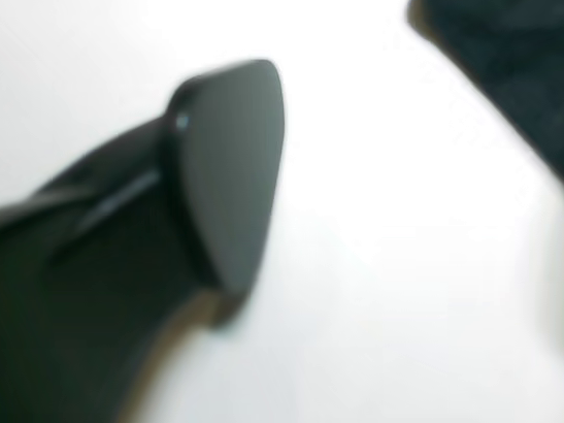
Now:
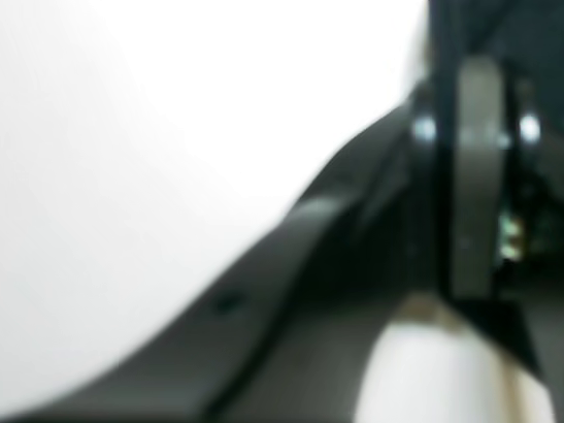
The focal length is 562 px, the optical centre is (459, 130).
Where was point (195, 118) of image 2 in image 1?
[328, 11]
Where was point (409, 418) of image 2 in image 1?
[507, 276]
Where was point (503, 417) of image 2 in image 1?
out of view
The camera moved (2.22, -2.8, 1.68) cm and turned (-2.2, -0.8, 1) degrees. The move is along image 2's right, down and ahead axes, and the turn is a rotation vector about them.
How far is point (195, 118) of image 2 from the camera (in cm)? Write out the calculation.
Same point in image 1: (328, 11)
Lens distortion: small
Corrected for the turn = (328, 11) rotated by (2.2, 0.8, -1) degrees = (333, -9)
Disparity in x = 333 - 195 = 138 px
Pixels from centre = 333 - 459 = -126 px
Depth = (focal length * move right - pixels from centre * move ahead) / disparity = (562 * 2.22 - (-126) * 1.68) / 138 = (1247.64 - (-211.68)) / 138 = 1459.32 / 138 = 10.6 cm
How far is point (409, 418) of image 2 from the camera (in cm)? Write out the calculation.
Same point in image 1: (507, 276)
Lens distortion: small
Corrected for the turn = (507, 276) rotated by (2.2, 0.8, -1) degrees = (517, 252)
Disparity in y = 252 - 418 = -166 px
Pixels from centre = 252 - 130 = 122 px
Depth = (focal length * move down - pixels from centre * move ahead) / disparity = (562 * (-2.8) - 122 * 1.68) / (-166) = (-1573.6 - 204.96) / (-166) = -1778.56 / (-166) = 10.7 cm
